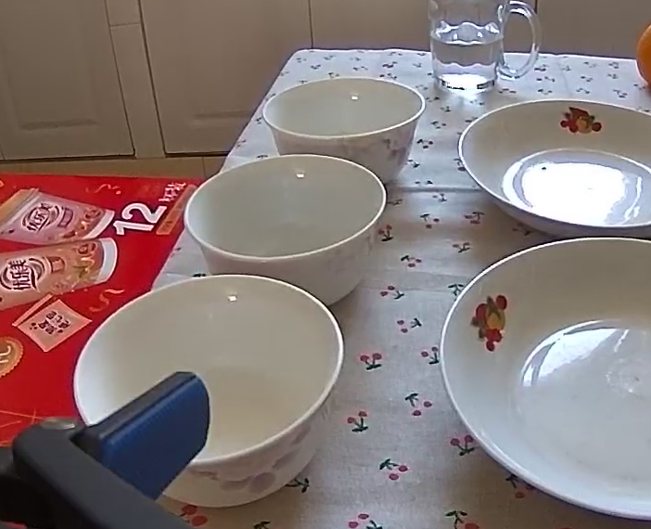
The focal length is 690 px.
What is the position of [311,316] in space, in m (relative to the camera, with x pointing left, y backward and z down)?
(0.006, -0.295, 0.022)

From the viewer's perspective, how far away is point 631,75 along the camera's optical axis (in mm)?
623

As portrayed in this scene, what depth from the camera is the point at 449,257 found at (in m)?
0.41

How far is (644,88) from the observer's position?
0.60 meters

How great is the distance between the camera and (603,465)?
0.27m

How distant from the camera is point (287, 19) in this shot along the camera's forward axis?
1343mm

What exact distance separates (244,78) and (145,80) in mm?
233

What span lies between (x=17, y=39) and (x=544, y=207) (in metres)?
1.42

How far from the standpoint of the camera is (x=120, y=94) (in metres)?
1.50

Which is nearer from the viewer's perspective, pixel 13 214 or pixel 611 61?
pixel 13 214

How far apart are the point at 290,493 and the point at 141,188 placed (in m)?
0.35

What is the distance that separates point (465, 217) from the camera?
17.07 inches

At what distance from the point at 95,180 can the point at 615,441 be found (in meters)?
0.47

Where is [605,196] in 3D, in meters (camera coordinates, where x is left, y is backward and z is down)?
(-0.186, -0.435, -0.045)

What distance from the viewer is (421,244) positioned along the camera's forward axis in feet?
1.37

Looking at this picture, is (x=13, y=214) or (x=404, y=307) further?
(x=13, y=214)

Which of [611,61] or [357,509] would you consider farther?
[611,61]
